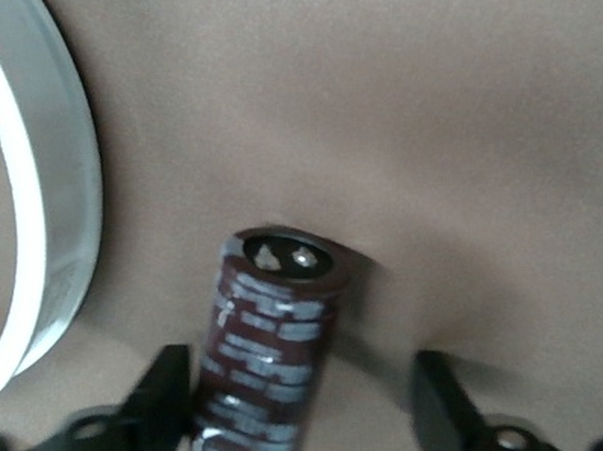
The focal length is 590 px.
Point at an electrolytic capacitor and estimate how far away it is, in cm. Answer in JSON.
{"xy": [273, 376], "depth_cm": 12.7}
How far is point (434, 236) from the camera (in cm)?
13.9
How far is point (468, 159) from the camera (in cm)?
13.2
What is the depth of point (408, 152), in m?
0.135
